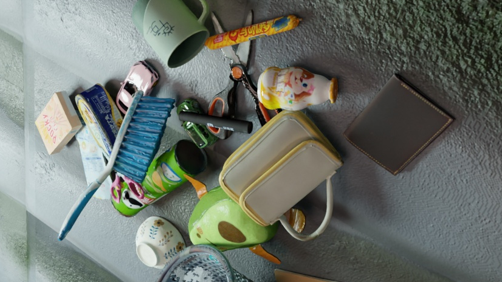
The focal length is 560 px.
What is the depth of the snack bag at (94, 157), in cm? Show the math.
Edges: (82, 127), (104, 199)
Physical span parallel to the image plane: about 15.8 cm
Span in the image = sqrt((104 - 82)^2 + (199 - 127)^2) = 75 px
Depth = focal length * physical span / span in the image = 560 * 15.8 / 75 = 118.0 cm
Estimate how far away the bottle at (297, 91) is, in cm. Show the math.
Edges: (256, 88), (337, 88)
Physical span parallel to the image plane: about 11.5 cm
Span in the image = 337 - 256 = 81 px
Depth = focal length * physical span / span in the image = 560 * 11.5 / 81 = 79.5 cm
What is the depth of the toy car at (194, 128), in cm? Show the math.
Edges: (183, 101), (207, 147)
Physical span parallel to the image plane: about 8.9 cm
Span in the image = sqrt((207 - 183)^2 + (147 - 101)^2) = 52 px
Depth = focal length * physical span / span in the image = 560 * 8.9 / 52 = 95.8 cm
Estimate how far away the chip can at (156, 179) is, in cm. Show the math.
Edges: (113, 206), (204, 149)
Physical span parallel to the image plane: about 20.2 cm
Span in the image = sqrt((204 - 113)^2 + (206 - 149)^2) = 107 px
Depth = focal length * physical span / span in the image = 560 * 20.2 / 107 = 105.7 cm
